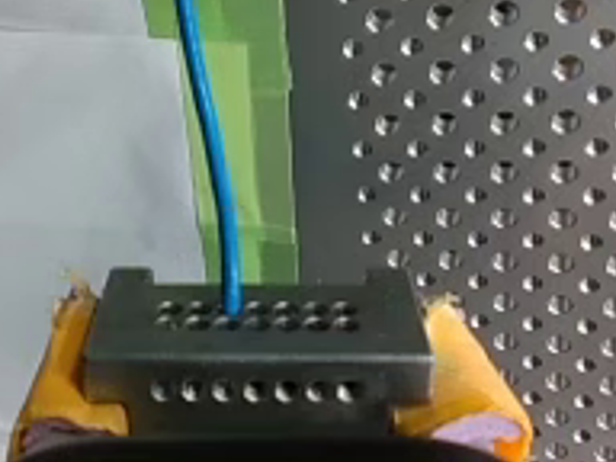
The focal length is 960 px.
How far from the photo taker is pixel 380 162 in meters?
0.36

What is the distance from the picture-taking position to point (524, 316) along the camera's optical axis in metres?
0.39

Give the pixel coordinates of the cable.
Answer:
(203, 117)

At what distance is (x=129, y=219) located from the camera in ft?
1.32

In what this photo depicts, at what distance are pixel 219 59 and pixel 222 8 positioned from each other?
2.0 centimetres

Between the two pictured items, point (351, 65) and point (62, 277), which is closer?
point (351, 65)

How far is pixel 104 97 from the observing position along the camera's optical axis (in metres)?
0.37

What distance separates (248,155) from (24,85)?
94mm

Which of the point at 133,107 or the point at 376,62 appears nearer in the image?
the point at 376,62

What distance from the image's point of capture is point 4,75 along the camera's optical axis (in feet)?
1.22

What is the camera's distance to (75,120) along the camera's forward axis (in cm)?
37.8

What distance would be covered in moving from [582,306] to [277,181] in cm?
12.6

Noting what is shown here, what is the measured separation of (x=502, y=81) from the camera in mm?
332

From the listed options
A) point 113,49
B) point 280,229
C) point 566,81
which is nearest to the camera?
point 566,81

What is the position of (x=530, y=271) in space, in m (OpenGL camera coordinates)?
(0.085, -0.015, -0.376)

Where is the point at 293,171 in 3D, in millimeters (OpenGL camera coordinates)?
(-6, 23, -369)

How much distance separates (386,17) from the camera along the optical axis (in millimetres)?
329

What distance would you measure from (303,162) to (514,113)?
0.260 ft
